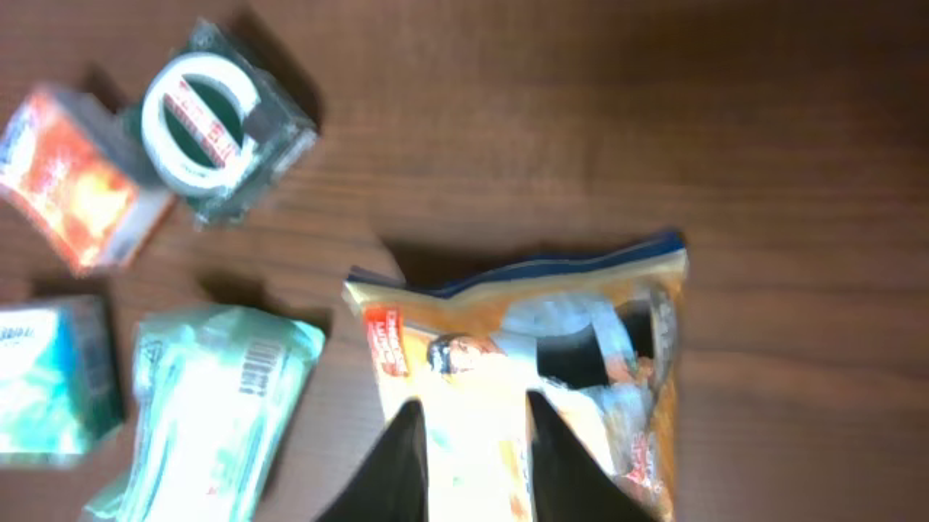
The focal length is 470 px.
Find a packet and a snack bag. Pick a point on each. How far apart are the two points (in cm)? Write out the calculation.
Packet: at (60, 390), depth ≈ 22.2 cm
Snack bag: at (556, 325), depth ≈ 17.3 cm
Difference in the image plane ≈ 23.0 cm
Depth difference = 22.2 − 17.3 = 4.9 cm
Distance = √(difference in the image plane² + depth difference²) = √(23.0² + 4.9²) = 23.5 cm
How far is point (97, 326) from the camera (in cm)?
23.9
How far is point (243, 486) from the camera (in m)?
0.214
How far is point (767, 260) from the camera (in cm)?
18.4
